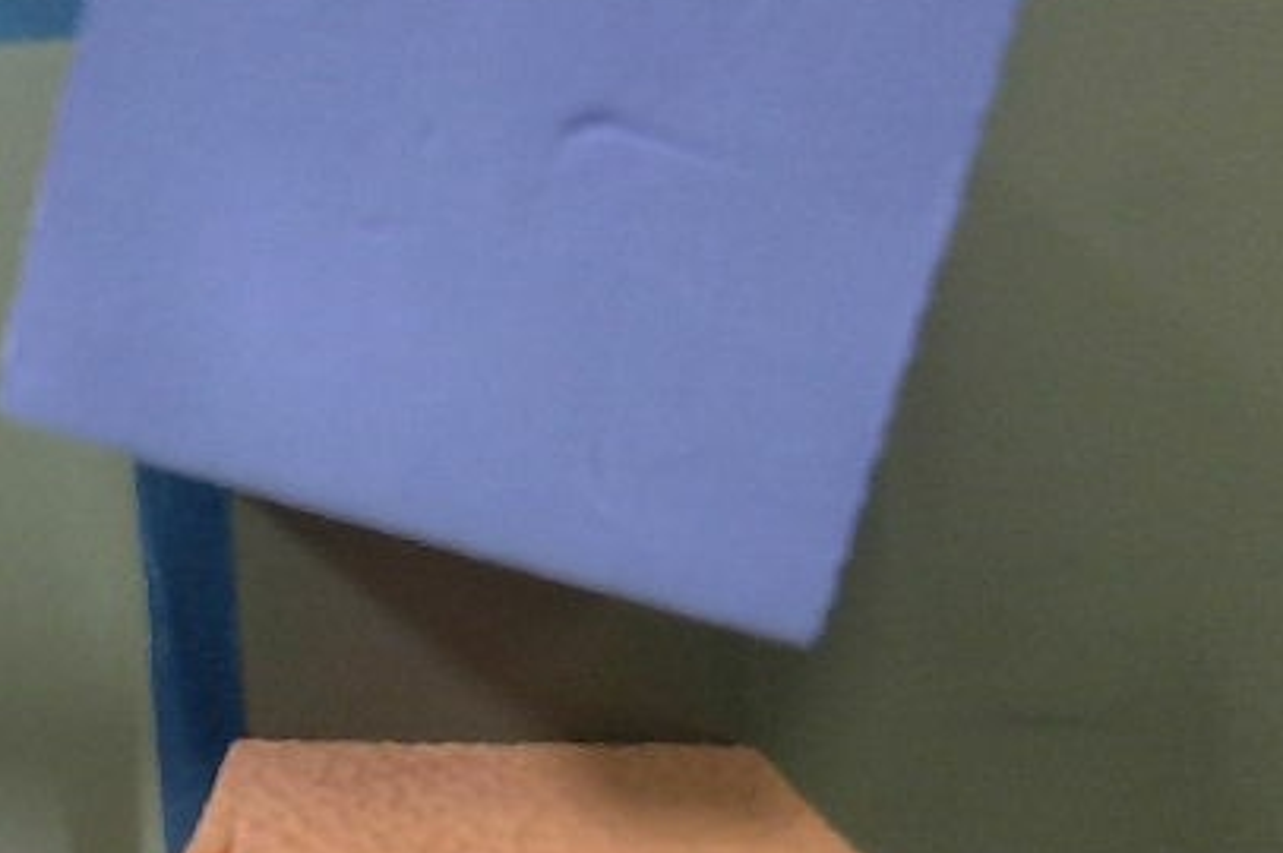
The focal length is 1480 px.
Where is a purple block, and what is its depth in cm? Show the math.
Location: (497, 213)
Endpoints: (90, 6), (943, 240)
Span in the image = sqrt((943 - 90)^2 + (240 - 6)^2) = 885 px
True span ≈ 5.8 cm
Distance from the camera = focal length * true span / span in the image = 1480 * 5.8 / 885 = 9.7 cm
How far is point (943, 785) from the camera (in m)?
0.17
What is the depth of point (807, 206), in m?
0.10
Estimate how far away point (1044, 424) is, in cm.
16.4
